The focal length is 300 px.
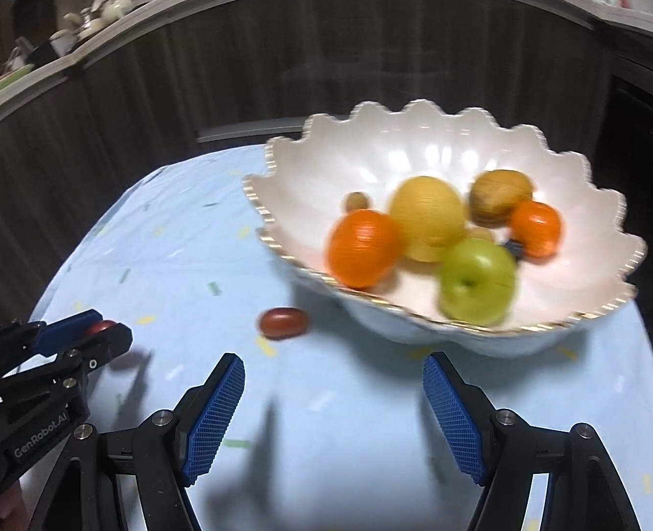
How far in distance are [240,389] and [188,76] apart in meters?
0.738

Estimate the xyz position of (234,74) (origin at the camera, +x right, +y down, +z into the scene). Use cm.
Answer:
(-20.8, -43.0, 55.8)

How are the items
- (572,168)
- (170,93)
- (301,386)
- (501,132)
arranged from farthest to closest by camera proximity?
1. (170,93)
2. (501,132)
3. (572,168)
4. (301,386)

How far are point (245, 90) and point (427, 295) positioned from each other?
633 mm

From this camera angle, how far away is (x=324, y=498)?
0.111 metres

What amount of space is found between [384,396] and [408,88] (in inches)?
23.55

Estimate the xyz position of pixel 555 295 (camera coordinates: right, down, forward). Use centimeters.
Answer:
(15.3, 1.8, 15.8)

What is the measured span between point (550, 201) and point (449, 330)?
0.678 feet

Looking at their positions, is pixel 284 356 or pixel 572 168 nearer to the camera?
pixel 284 356

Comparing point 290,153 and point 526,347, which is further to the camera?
point 290,153

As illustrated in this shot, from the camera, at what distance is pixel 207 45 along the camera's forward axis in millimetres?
502

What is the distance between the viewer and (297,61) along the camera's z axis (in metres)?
0.524

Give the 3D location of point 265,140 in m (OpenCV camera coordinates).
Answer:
(-0.148, -0.301, 0.674)

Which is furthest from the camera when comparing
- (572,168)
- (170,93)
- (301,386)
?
(170,93)

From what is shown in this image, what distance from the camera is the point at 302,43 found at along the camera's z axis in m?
0.494

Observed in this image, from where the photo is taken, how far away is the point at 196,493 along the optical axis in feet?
0.367

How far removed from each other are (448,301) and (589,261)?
0.125 meters

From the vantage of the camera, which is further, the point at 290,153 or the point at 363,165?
the point at 363,165

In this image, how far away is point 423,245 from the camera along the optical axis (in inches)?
6.80

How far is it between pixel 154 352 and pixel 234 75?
2.052 ft

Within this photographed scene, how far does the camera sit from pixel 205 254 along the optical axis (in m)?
0.240

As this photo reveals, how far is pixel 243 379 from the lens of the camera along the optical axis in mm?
113

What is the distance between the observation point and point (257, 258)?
0.759 ft
